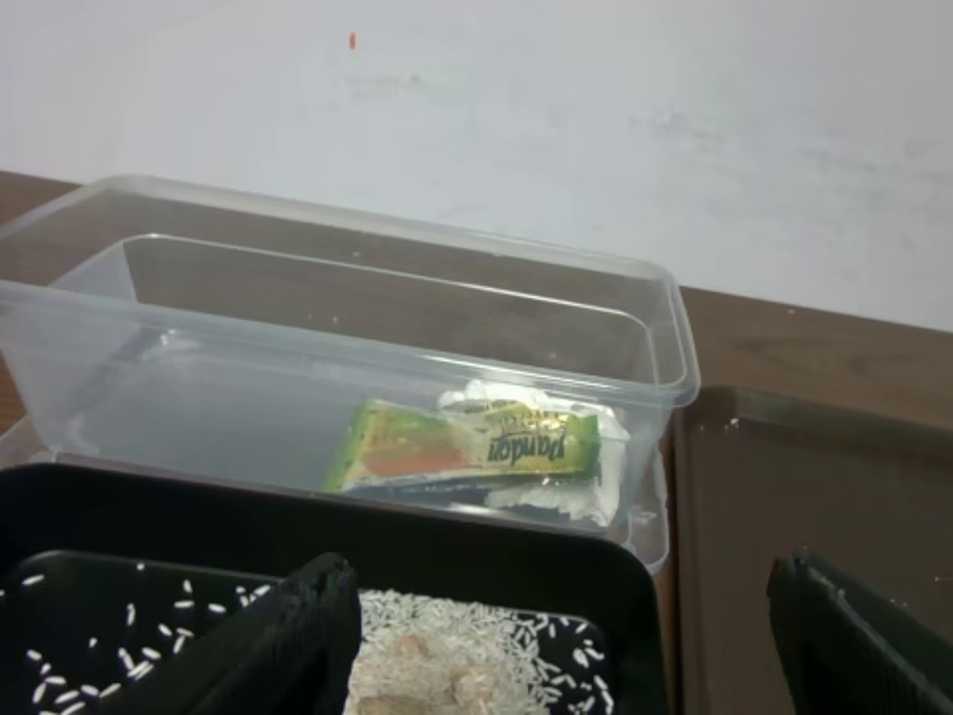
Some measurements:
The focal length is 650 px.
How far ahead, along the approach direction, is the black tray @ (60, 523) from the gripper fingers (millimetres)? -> Roughly 136 mm
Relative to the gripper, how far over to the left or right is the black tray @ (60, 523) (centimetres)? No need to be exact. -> 21 cm left
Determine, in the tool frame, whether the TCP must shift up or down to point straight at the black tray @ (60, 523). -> Down
